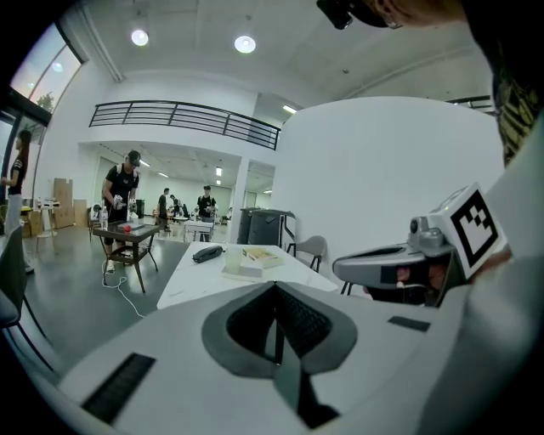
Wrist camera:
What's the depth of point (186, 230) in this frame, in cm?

Roughly 286 cm.

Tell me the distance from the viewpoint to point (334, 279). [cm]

Roughly 140 cm.

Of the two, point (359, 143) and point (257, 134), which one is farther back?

Point (257, 134).

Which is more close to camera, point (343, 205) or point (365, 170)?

Point (365, 170).

